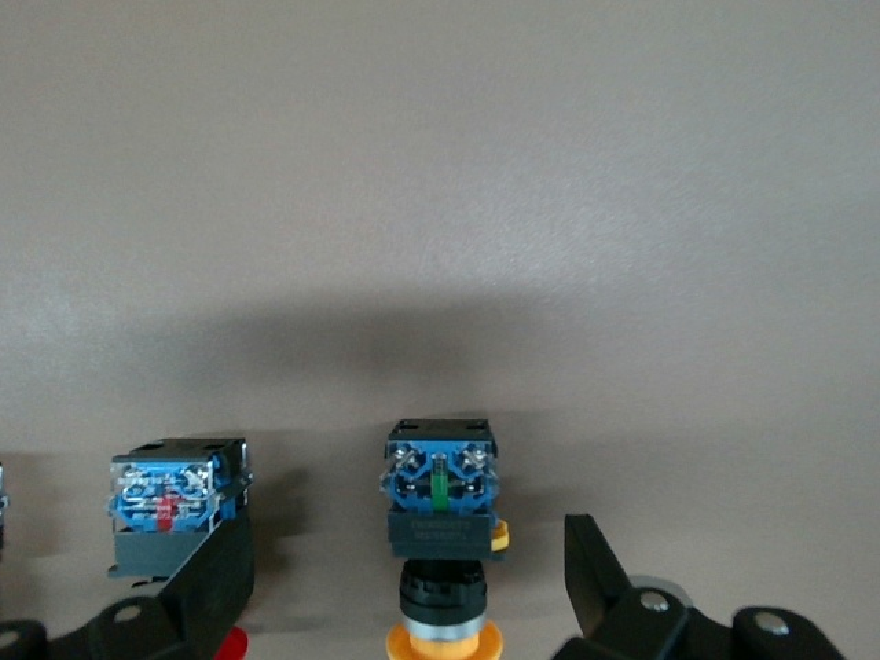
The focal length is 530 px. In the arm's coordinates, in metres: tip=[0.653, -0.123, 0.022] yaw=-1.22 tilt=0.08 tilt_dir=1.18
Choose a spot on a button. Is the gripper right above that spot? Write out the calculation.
Button: at (440, 528)
Spot straight below the gripper: (411, 515)
Offset right in the image ≈ 0.009 m
Offset up in the image ≈ -0.004 m
Image right, in the arm's axes = (cos(yaw), sin(yaw)) = (cos(-1.22), sin(-1.22)) = (0.344, -0.939)
Image up, in the arm's axes = (-sin(yaw), cos(yaw)) = (0.939, 0.344)
Move = offset right × image right + offset up × image up = 0.009 × (0.344, -0.939) + (-0.004) × (0.939, 0.344) = (-0.001, -0.010) m
New position = tip + move = (0.653, -0.123) + (-0.001, -0.010) = (0.652, -0.133) m
Distance to move = √((-0.001)² + (-0.010)²) = 0.010 m
Lined up (within 0.02 m)? 0.010 < 0.02, so yes
